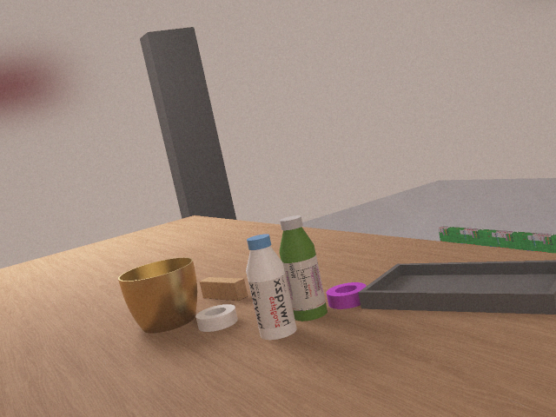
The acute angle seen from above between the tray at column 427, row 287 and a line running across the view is 36°.
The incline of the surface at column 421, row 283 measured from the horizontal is 0°.
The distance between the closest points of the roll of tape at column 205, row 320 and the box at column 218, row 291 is 2.7 inches.
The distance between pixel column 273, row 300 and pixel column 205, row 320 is 5.5 inches.
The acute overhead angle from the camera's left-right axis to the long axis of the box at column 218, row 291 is 42°.
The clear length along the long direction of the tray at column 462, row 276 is 9.1 inches.
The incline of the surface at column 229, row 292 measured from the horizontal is 90°.
